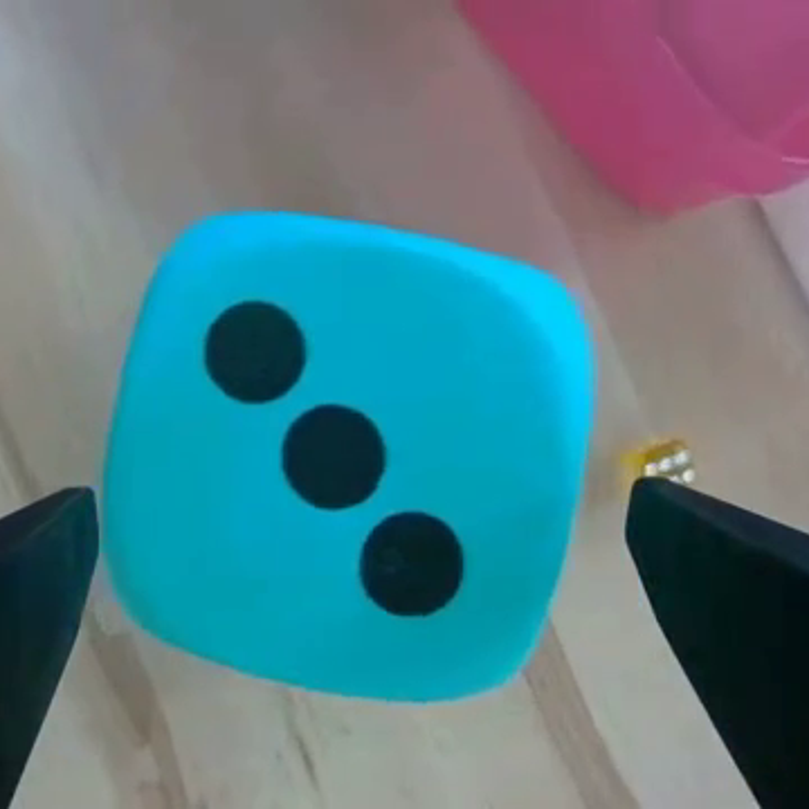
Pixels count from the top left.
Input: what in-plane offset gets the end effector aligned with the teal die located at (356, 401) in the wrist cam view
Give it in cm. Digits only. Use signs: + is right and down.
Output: [-0.3, -1.4]
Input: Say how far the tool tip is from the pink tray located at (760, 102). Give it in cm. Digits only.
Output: 16.6
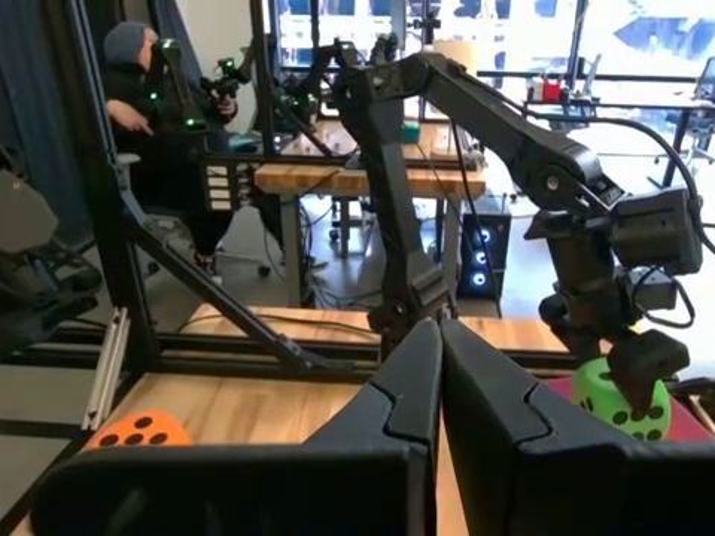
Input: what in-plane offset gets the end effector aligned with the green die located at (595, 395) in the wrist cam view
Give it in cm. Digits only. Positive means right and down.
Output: [17.8, 23.0]
